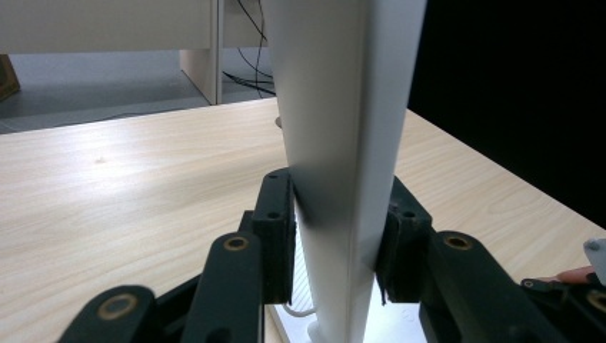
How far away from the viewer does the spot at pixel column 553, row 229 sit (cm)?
37.7

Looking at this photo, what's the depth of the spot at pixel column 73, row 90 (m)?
1.642

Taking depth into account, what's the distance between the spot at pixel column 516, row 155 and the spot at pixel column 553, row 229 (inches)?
27.8

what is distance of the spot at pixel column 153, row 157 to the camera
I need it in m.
0.357

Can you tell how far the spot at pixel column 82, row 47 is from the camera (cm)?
125.5

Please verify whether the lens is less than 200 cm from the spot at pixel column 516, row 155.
yep

